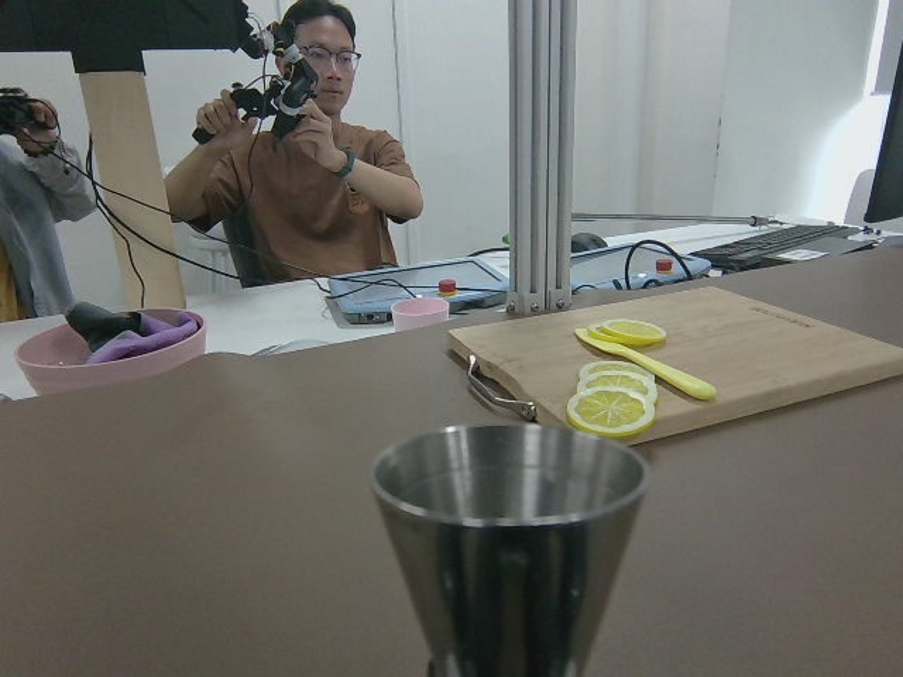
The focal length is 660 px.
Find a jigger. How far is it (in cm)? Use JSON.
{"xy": [531, 532], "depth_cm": 13.8}
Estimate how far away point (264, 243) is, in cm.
162.9
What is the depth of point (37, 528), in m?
0.387
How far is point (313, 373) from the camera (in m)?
0.593
